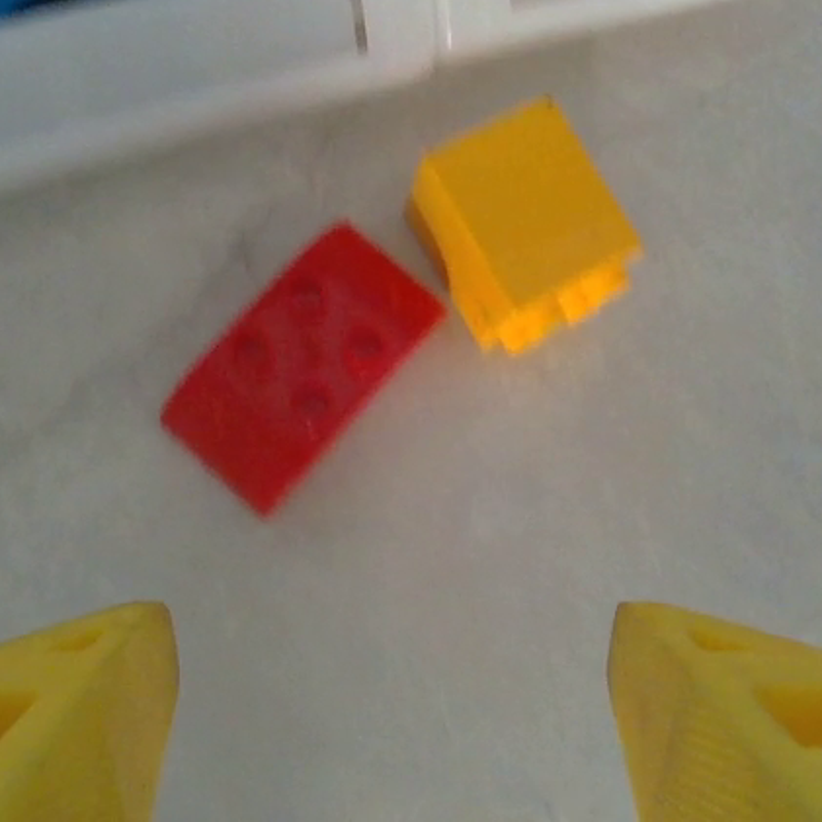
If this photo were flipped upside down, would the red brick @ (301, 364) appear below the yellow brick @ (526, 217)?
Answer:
No
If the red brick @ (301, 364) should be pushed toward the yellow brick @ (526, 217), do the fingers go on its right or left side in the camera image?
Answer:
Left
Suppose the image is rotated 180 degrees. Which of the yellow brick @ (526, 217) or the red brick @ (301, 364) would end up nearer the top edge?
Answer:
The red brick
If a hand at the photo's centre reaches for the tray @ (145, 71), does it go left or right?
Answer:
Left
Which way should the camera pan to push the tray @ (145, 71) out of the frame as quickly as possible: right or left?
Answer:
Right
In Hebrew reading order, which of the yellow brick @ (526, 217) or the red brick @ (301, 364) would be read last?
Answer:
The red brick
